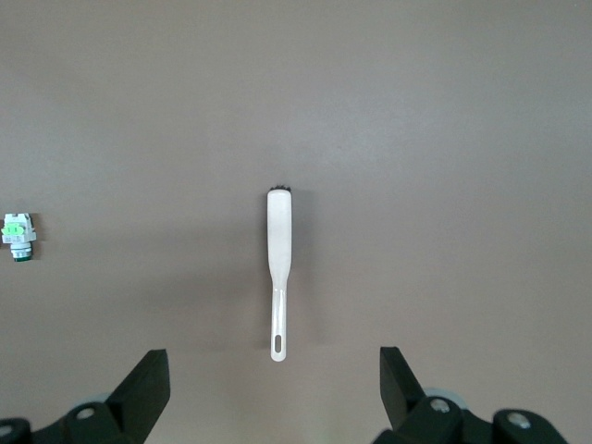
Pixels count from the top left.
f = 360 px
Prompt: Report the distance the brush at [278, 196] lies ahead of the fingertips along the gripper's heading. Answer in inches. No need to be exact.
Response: Approx. 17 in.

